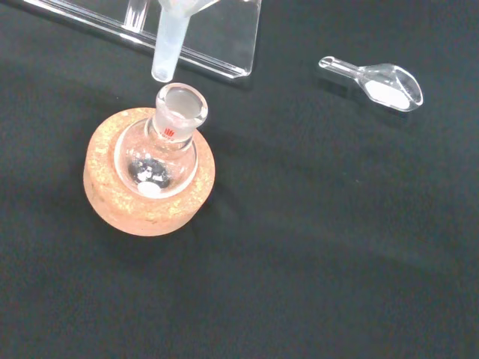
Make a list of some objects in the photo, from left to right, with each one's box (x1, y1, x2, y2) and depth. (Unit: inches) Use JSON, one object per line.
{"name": "clear plastic tray", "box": [9, 0, 261, 79], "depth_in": 15.1}
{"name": "glass round-bottom flask", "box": [114, 83, 207, 199], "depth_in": 10.4}
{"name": "glass weighing funnel", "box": [319, 56, 424, 112], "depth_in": 16.8}

